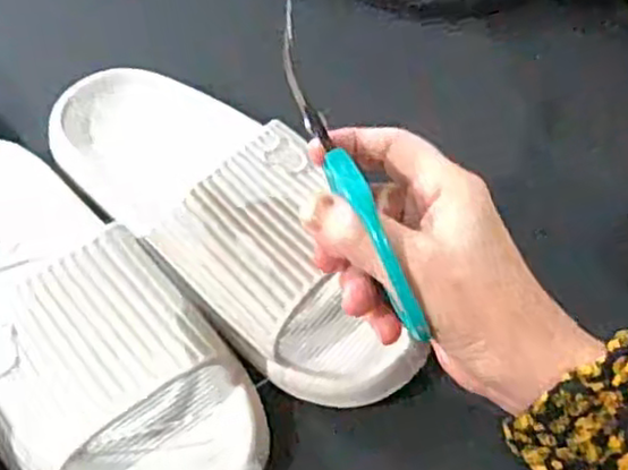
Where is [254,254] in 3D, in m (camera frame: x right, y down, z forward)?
(-0.027, 0.009, 0.373)

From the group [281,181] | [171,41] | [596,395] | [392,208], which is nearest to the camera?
[596,395]

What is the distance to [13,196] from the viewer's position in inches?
18.06

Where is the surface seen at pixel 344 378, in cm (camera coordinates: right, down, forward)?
(1.4, 6.6, 36.5)

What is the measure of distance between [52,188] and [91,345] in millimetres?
134

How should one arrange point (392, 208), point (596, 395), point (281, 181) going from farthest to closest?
point (281, 181), point (392, 208), point (596, 395)

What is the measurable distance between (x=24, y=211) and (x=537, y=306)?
29.0 centimetres

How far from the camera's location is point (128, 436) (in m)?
0.37

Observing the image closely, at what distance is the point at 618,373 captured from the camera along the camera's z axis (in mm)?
287

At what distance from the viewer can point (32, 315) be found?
0.36m

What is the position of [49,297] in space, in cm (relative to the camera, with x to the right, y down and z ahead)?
(-11.8, 2.8, 36.6)

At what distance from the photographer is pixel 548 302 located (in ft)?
1.02

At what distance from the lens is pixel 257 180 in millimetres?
391

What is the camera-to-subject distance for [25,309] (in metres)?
0.36

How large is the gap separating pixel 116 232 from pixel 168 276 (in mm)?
32

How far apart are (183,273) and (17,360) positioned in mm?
80

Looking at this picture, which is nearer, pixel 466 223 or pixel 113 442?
pixel 466 223

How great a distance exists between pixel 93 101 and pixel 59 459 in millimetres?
221

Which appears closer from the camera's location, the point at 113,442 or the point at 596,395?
the point at 596,395

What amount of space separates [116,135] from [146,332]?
0.494 feet

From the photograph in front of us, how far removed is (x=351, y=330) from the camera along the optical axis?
0.39 meters

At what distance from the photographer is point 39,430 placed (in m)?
0.35

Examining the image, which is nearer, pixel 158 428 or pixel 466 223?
pixel 466 223
